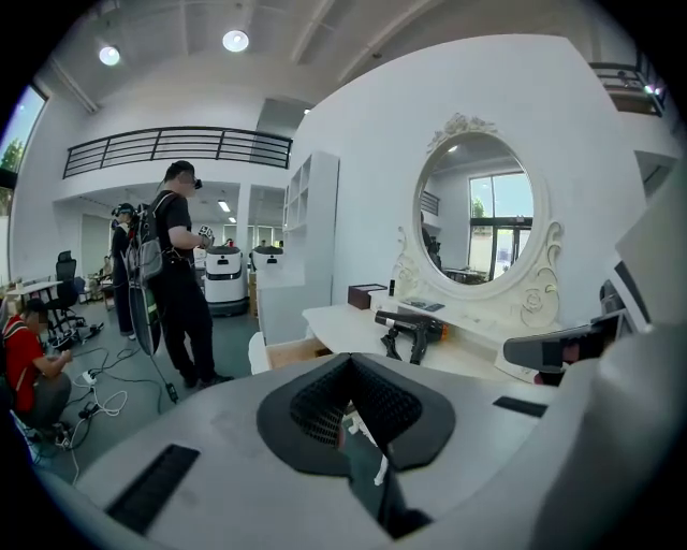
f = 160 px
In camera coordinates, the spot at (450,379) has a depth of 6 cm.
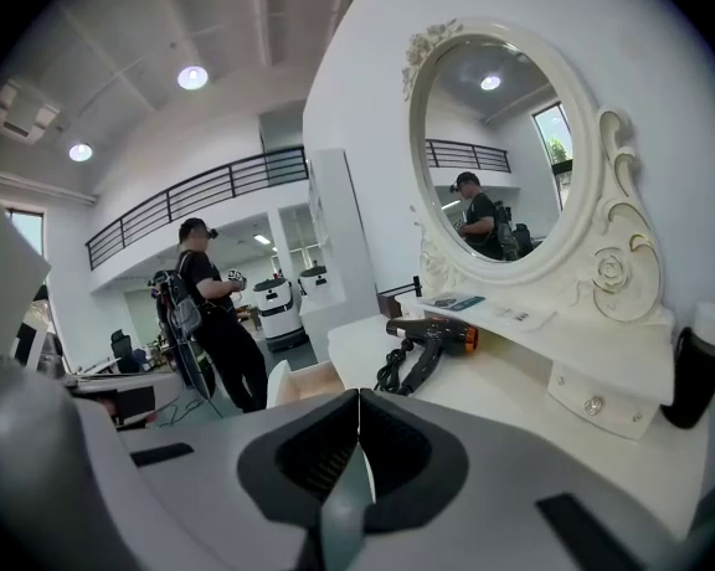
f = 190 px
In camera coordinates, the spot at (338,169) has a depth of 128 cm.
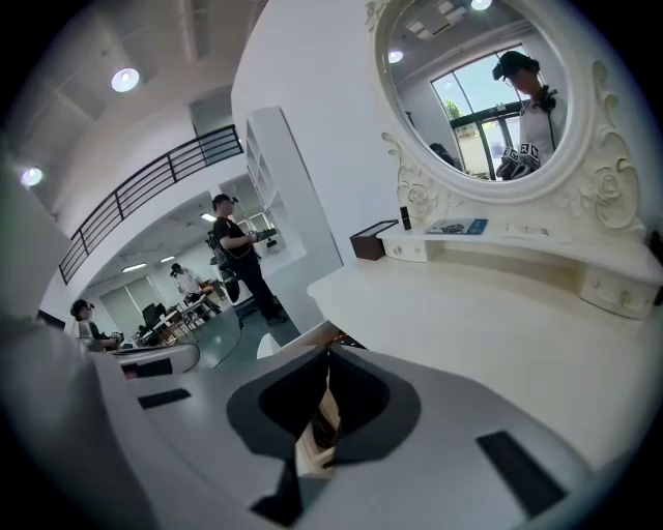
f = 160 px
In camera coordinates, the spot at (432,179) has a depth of 37 cm.
